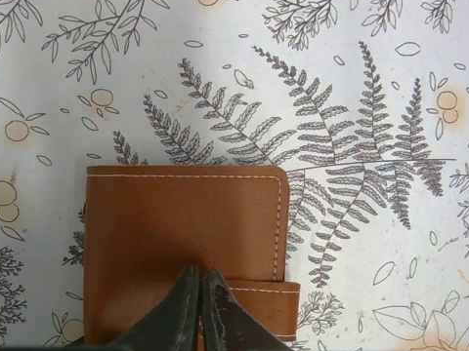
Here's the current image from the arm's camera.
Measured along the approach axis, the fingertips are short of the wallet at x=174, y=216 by 15 mm.
